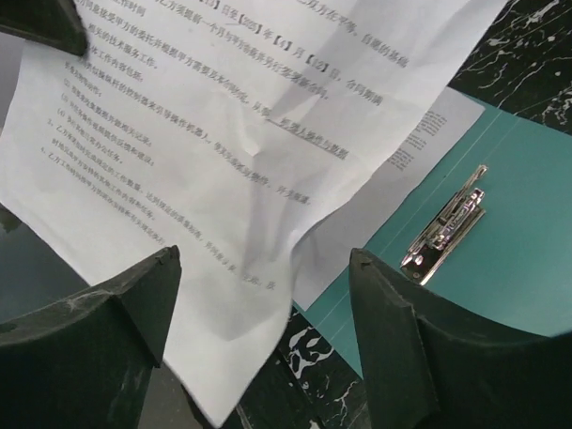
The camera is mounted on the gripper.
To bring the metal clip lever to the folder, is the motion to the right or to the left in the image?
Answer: right
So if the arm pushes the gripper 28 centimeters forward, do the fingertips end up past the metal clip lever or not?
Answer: Yes.
